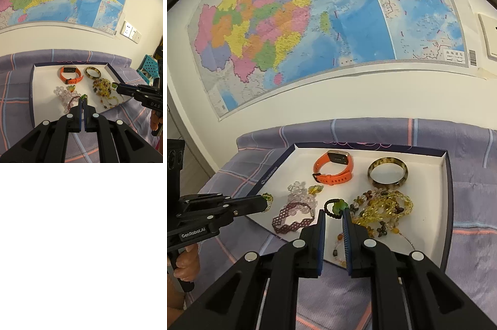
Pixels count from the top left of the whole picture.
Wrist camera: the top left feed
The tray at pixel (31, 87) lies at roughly 6 inches from the camera.
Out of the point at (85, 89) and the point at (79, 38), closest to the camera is the point at (85, 89).
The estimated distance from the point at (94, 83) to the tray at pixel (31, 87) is 7 inches.
